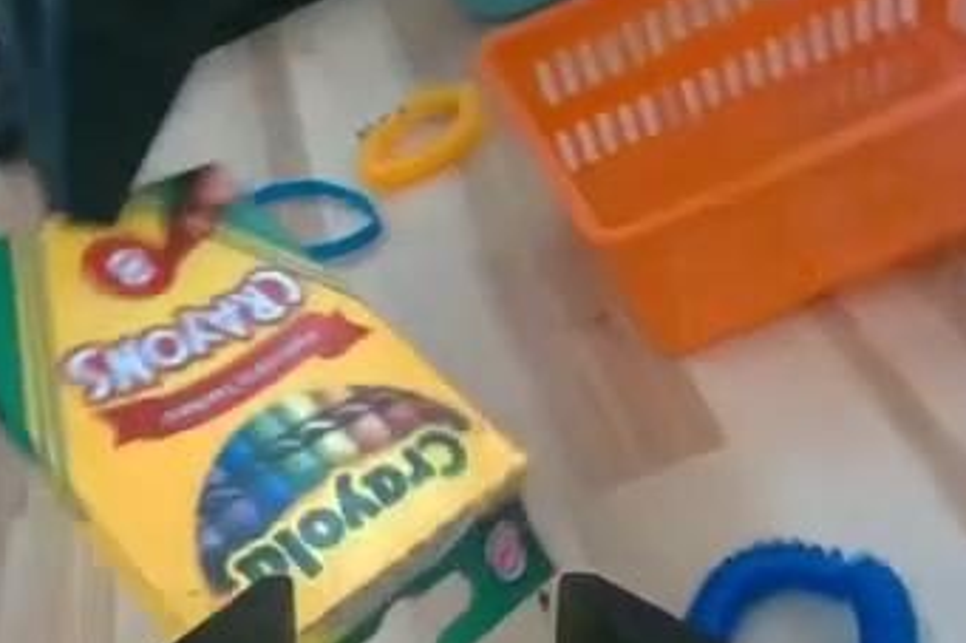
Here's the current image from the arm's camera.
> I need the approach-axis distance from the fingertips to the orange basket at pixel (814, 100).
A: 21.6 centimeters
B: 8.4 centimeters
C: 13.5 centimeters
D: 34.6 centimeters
A
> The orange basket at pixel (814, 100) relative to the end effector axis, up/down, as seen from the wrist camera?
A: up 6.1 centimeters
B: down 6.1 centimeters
A
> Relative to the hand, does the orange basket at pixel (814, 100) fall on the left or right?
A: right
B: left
A
